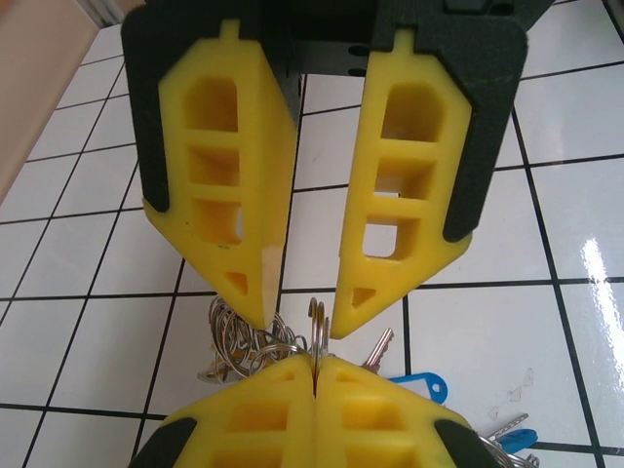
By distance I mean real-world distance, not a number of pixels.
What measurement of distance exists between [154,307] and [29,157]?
0.35m

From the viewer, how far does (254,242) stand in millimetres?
83

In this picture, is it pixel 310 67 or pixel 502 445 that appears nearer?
pixel 310 67

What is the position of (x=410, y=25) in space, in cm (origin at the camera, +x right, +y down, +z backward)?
(1.7, -3.6, -6.6)

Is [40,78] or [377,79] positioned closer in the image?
[377,79]

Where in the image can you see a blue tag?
(419,385)

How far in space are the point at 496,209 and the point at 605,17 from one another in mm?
235

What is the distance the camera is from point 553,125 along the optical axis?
0.32m

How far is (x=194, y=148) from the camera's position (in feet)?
0.26

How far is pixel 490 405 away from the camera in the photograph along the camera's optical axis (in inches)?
9.25

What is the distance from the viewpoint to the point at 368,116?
71 millimetres

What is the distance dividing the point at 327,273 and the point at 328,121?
170mm

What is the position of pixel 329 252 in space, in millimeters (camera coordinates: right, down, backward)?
(16, 13, -321)

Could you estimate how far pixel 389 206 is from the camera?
7.7 cm

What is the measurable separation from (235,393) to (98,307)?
344 mm

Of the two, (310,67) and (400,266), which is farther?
(310,67)

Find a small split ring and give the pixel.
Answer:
(320,322)

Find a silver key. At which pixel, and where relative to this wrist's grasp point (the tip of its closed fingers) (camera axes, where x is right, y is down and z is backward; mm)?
(375, 349), offset (45, 45, -176)

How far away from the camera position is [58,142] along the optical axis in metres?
0.52

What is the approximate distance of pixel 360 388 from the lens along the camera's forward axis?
0.244 feet
